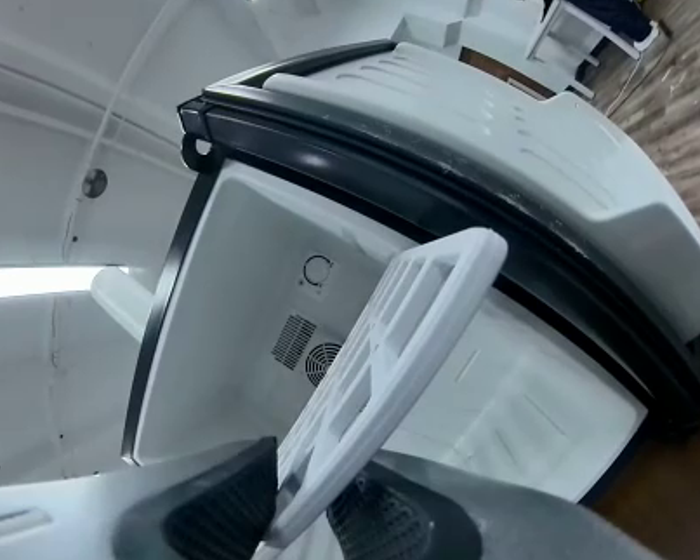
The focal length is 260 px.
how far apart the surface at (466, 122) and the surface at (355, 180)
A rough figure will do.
Roughly 148mm.
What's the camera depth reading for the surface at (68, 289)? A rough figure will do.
The surface at (68, 289) sits about 1098mm away.
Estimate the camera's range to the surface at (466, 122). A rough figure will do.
It's roughly 216mm from the lens.
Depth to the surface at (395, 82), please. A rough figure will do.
I'd estimate 247mm.
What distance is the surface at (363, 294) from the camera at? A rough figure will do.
Close to 381mm.
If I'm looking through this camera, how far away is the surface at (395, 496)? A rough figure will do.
Approximately 60mm.
